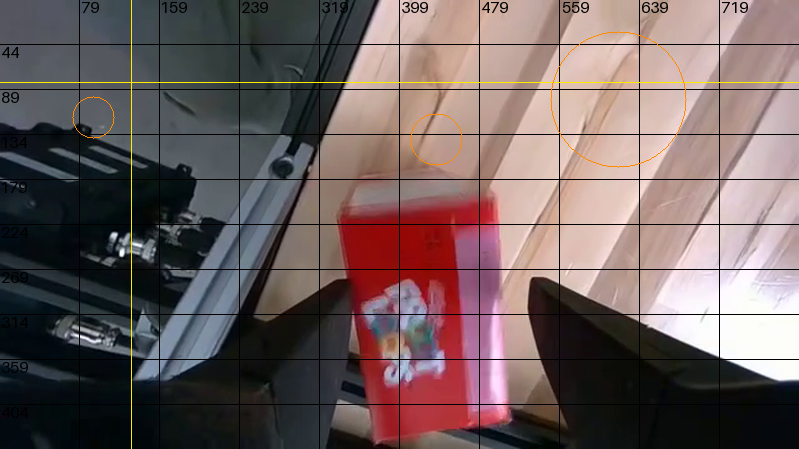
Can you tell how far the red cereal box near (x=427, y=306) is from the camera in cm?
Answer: 11.0
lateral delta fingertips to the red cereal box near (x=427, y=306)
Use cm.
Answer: 0.5 left
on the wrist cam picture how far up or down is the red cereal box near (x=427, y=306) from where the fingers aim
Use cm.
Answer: 0.4 down
